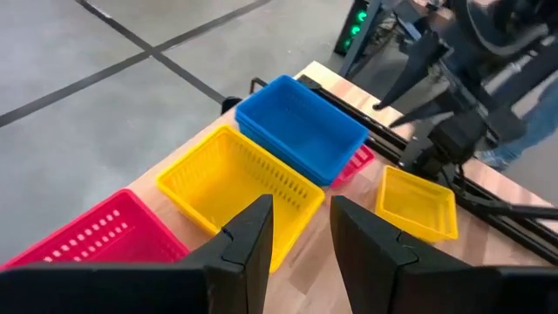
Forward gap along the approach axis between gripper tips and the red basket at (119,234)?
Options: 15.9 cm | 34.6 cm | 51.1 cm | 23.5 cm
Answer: 15.9 cm
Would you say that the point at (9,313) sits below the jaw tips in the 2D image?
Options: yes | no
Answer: yes
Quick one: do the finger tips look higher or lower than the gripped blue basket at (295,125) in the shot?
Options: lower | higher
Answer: lower
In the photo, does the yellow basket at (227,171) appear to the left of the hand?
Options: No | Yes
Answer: Yes
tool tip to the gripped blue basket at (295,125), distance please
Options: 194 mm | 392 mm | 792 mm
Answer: 392 mm
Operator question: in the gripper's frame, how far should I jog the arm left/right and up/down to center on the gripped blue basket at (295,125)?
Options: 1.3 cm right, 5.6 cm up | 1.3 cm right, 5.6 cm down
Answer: 1.3 cm right, 5.6 cm down
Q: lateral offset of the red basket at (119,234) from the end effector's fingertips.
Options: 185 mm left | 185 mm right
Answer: 185 mm left
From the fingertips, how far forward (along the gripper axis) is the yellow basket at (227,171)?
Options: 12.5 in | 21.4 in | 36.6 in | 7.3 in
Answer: 12.5 in
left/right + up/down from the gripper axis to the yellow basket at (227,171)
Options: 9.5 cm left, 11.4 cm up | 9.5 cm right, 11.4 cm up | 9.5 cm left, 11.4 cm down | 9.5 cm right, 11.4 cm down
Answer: 9.5 cm left, 11.4 cm down
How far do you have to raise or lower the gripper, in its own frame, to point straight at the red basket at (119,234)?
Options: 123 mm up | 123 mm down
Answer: 123 mm down
